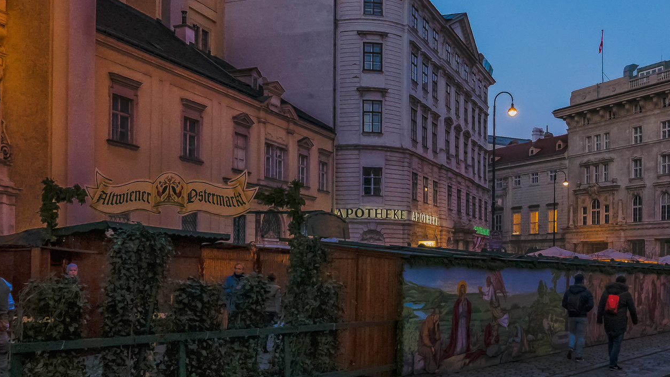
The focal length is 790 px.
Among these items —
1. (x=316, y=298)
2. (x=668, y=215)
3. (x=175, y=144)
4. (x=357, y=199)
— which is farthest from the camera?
(x=668, y=215)

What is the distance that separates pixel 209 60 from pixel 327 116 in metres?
8.75

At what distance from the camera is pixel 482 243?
164 feet

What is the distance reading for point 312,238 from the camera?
1182 centimetres

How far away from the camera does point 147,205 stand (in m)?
18.0

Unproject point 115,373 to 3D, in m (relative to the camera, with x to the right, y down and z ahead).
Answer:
(-2.35, 1.99, 8.67)

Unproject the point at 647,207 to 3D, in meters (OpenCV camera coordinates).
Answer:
(27.71, 1.74, 68.27)

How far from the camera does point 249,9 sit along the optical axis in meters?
45.5

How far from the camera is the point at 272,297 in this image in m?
15.0

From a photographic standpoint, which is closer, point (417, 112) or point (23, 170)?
point (23, 170)

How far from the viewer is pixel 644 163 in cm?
6896

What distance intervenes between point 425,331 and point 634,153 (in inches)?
2457

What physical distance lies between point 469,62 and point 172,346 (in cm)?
5514

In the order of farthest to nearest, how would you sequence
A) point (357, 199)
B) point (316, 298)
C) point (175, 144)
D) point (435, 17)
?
point (435, 17) → point (357, 199) → point (175, 144) → point (316, 298)

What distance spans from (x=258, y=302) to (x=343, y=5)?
35393 millimetres

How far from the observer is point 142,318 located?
9028 mm

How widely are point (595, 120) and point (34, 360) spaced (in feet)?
238

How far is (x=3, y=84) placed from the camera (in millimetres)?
20525

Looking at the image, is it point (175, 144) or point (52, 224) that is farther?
point (175, 144)

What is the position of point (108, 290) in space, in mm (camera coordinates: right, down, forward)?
(-2470, 1114, 8793)

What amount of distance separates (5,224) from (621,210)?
61.2 metres

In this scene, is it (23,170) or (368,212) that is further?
(368,212)

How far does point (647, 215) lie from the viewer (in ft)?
223
